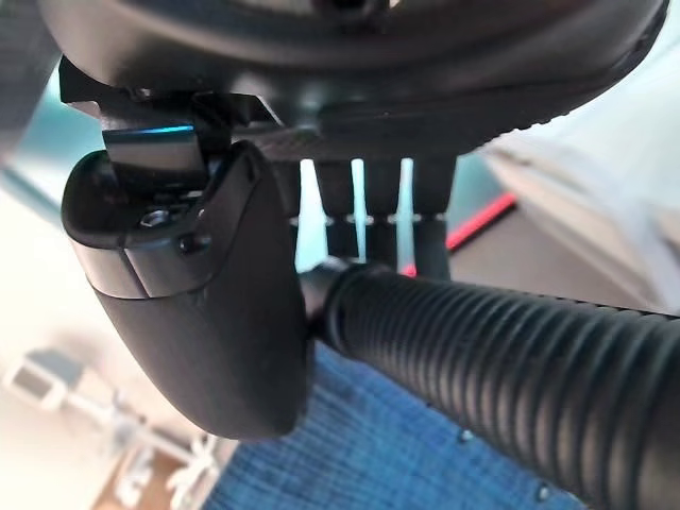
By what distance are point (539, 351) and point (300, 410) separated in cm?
6.0

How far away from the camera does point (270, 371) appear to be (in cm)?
7.3

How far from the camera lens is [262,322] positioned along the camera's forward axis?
0.068 m

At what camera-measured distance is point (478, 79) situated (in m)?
0.054

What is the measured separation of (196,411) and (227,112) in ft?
0.210

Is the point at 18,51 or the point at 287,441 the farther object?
the point at 18,51

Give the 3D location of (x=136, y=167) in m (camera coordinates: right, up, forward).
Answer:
(-0.036, 0.017, 0.057)

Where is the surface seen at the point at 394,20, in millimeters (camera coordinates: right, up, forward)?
(8, 35, 46)

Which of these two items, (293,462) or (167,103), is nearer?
(167,103)

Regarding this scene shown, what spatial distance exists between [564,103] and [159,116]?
0.073m

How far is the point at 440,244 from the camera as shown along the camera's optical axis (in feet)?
0.363

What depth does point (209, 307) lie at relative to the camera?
58mm

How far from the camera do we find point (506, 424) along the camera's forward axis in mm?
50

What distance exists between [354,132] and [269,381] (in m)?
0.059

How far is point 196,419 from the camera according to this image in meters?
0.074

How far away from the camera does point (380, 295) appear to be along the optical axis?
7.3cm

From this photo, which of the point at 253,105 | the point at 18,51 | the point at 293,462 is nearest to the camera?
the point at 253,105

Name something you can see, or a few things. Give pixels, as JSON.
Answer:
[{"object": "ribbed grip", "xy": [511, 362]}]
